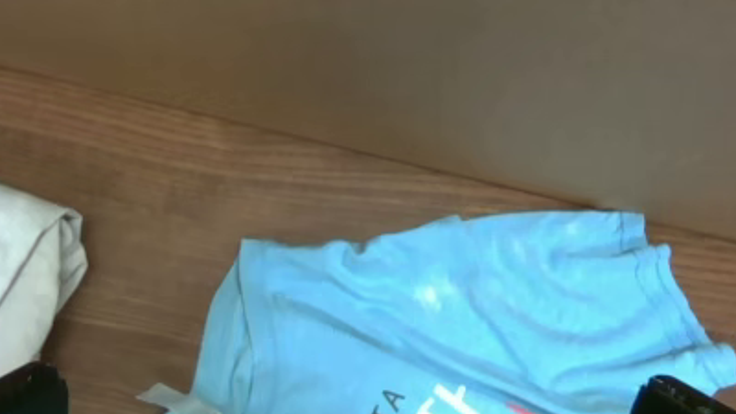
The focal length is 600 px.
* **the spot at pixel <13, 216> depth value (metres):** 0.337
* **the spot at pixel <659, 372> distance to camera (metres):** 0.432
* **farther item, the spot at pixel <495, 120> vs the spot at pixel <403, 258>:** spot at pixel <403, 258>
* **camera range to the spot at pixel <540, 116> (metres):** 0.349
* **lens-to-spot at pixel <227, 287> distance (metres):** 0.406
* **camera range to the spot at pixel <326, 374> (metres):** 0.397
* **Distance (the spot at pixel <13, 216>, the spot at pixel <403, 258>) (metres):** 0.248
